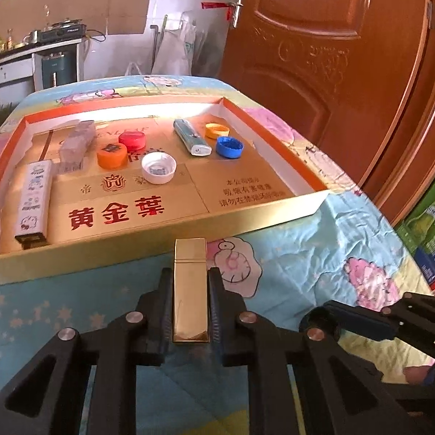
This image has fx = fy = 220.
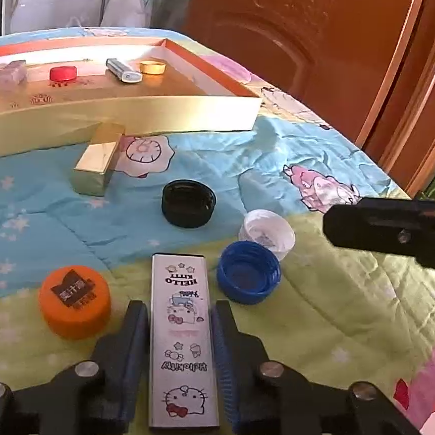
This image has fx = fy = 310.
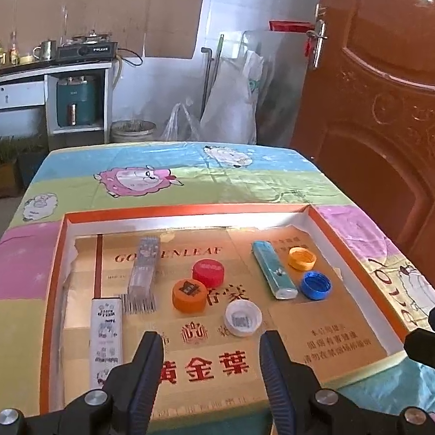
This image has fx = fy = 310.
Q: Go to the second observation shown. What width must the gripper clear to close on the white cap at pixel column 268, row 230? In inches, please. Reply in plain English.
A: Close to 1.2 inches.
